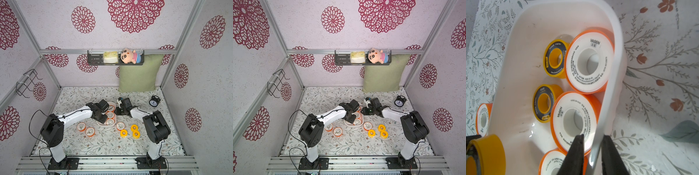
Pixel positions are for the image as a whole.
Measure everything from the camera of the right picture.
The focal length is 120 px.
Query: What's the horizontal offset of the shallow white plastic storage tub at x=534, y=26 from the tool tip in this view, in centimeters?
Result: 8.3 left
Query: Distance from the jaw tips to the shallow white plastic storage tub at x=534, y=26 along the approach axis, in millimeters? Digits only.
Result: 116
